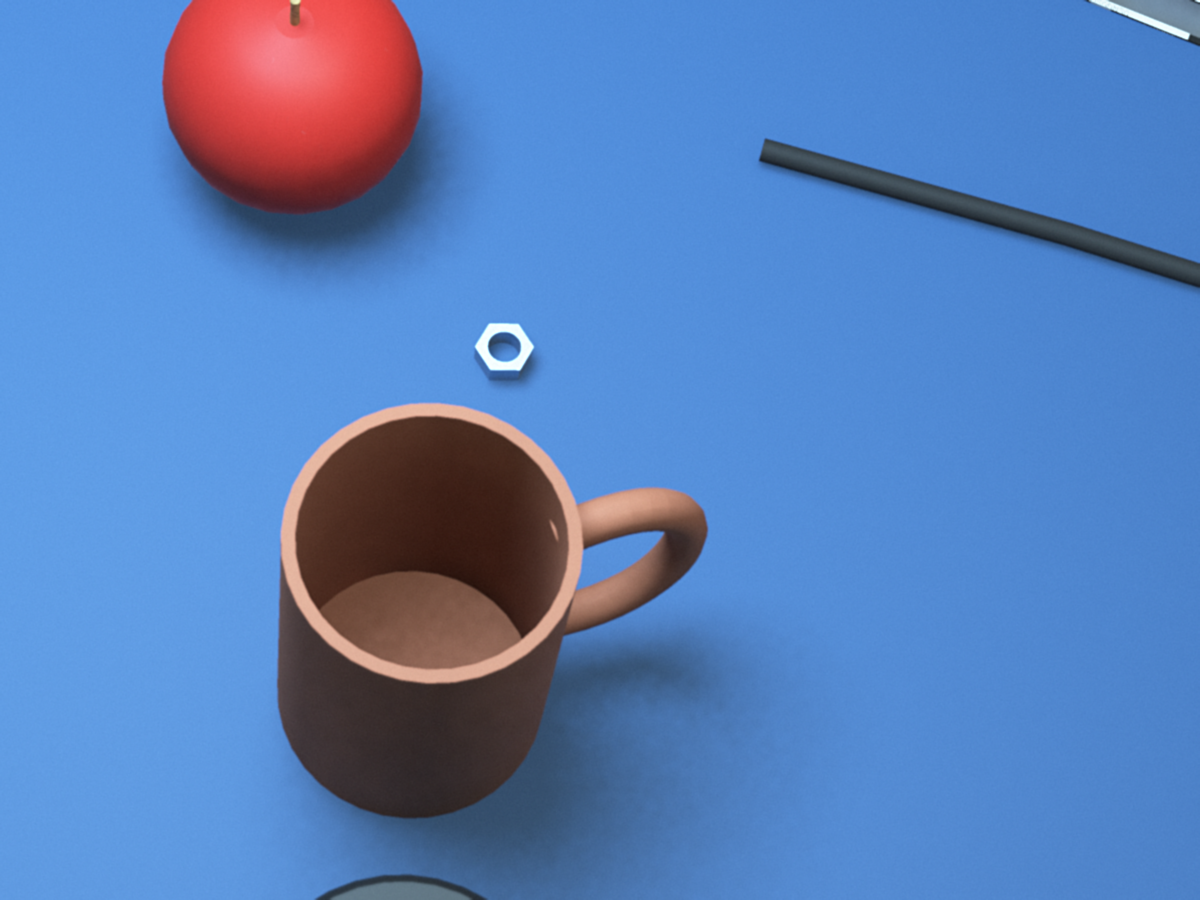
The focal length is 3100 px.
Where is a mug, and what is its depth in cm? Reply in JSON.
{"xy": [444, 588], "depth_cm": 76.4}
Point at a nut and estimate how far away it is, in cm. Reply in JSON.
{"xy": [507, 337], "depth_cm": 79.4}
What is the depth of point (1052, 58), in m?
0.849
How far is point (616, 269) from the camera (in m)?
0.809
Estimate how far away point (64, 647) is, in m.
0.752
